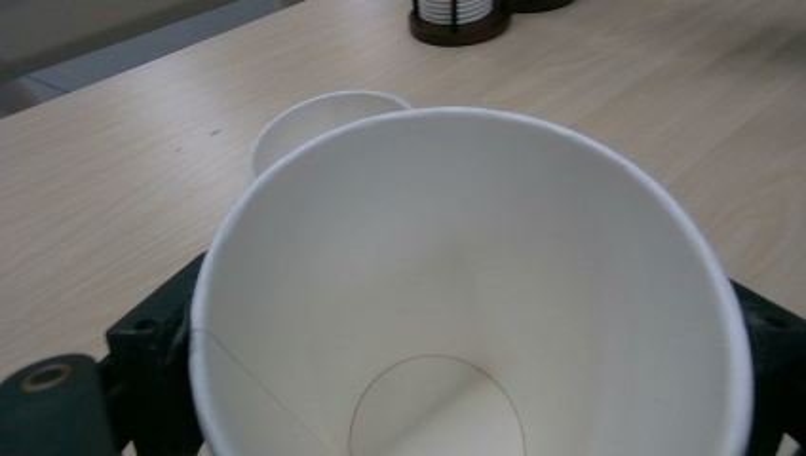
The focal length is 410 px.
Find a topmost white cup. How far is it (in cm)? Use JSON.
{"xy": [333, 109], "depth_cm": 19.8}
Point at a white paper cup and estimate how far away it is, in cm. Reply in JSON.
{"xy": [466, 299], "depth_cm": 12.4}
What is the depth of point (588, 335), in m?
0.093
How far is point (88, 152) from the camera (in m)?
0.348
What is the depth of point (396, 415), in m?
0.146
